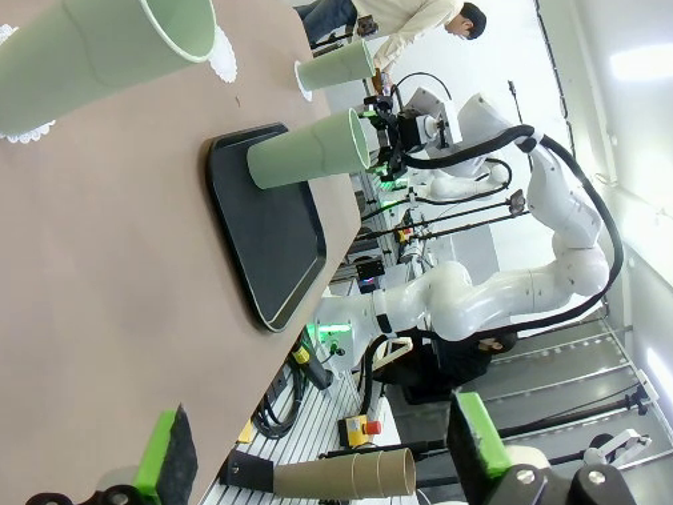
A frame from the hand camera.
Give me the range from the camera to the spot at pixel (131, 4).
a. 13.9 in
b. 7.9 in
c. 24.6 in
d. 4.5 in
b.
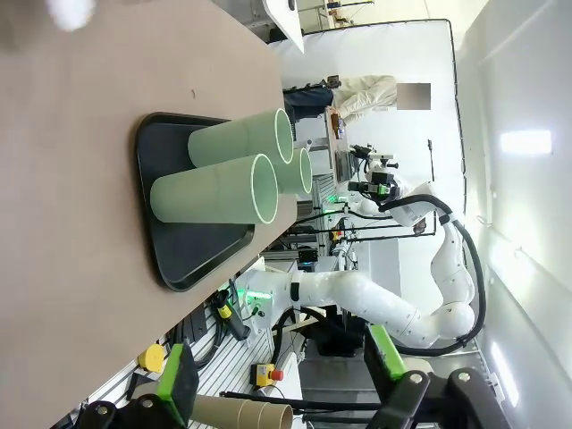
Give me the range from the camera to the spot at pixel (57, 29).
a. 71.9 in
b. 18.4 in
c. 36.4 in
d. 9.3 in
d.
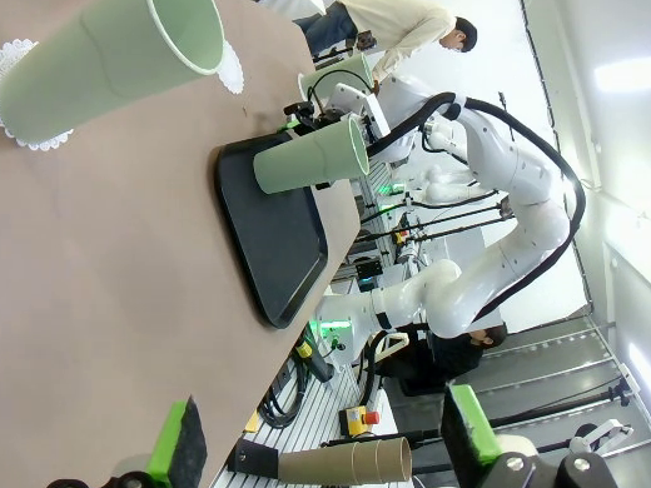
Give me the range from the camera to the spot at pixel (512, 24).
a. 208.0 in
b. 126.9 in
b.
